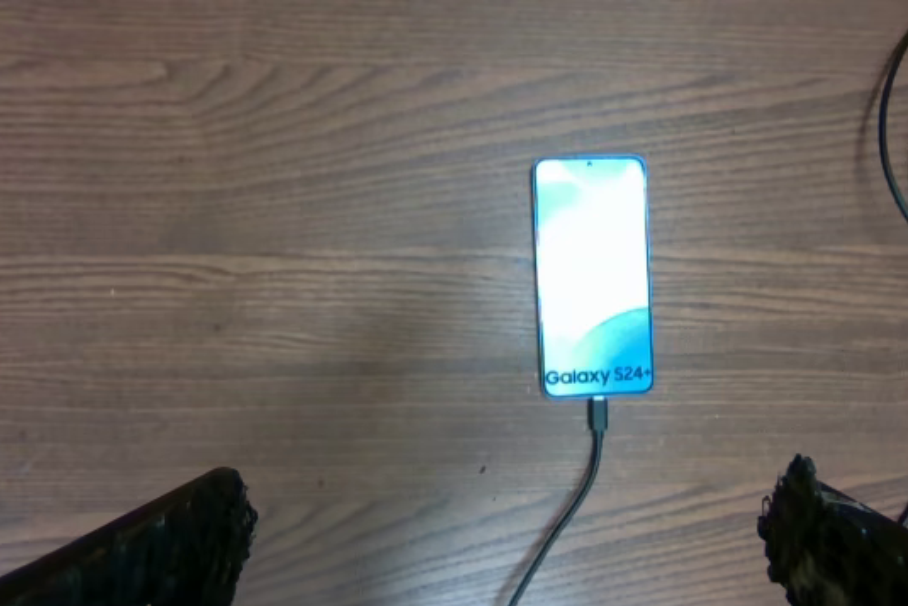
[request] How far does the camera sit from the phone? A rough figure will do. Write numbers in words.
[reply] Thirty-six centimetres.
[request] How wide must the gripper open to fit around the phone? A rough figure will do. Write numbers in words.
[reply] Seven centimetres.
